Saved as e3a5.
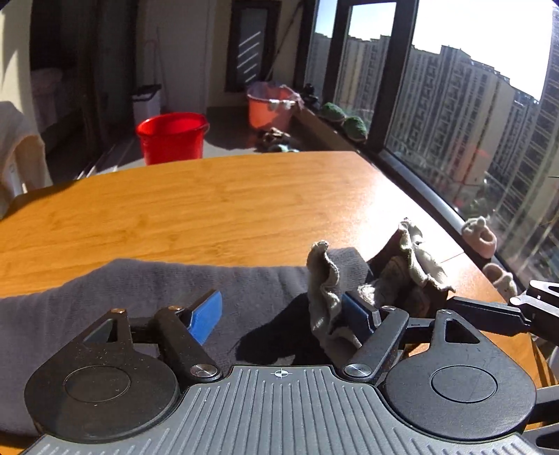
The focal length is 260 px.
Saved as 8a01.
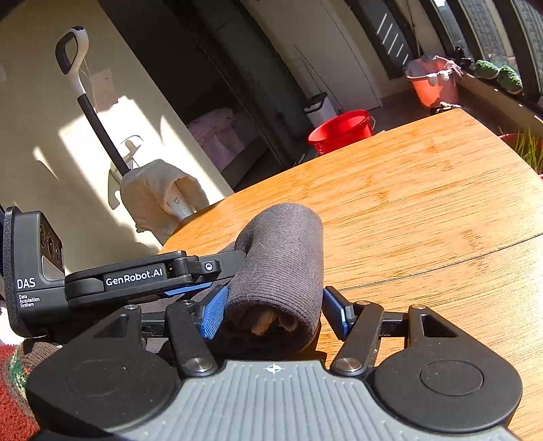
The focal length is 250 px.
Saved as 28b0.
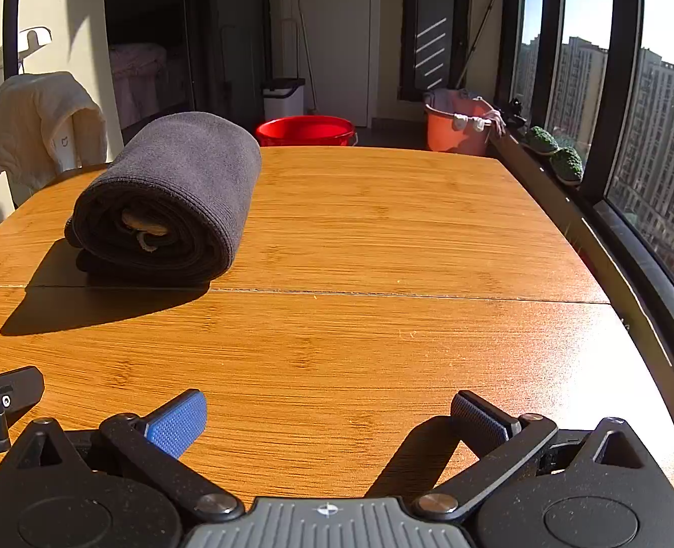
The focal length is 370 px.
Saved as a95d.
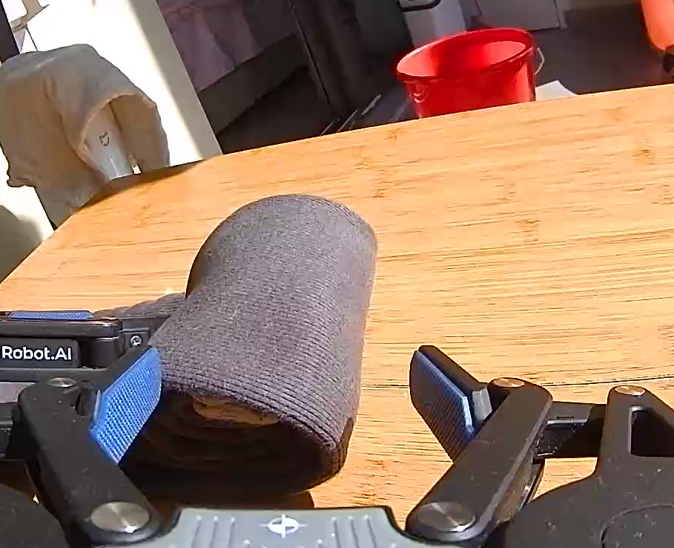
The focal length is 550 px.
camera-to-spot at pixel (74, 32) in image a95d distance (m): 0.80
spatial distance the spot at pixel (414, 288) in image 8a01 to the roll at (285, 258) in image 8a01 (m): 0.09
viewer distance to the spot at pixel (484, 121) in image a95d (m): 0.39
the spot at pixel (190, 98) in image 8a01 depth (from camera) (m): 1.67
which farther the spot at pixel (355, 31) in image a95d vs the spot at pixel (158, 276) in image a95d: spot at pixel (355, 31) in image a95d
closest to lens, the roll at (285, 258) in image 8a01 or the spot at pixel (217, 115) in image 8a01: roll at (285, 258) in image 8a01
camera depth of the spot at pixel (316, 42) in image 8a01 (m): 1.87
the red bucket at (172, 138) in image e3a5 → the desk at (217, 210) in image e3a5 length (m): 0.93
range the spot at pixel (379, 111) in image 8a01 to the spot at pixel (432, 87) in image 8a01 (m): 0.69
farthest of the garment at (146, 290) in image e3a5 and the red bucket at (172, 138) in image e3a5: red bucket
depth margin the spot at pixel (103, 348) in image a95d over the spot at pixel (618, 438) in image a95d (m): 0.09
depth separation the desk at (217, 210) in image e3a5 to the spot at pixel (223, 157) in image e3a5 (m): 0.10
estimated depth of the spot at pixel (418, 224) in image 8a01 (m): 0.18
